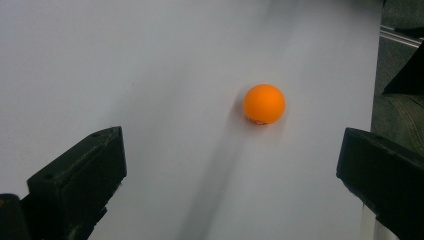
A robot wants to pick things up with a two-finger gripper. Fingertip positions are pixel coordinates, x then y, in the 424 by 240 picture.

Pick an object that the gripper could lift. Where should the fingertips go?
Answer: [[233, 98], [286, 126]]

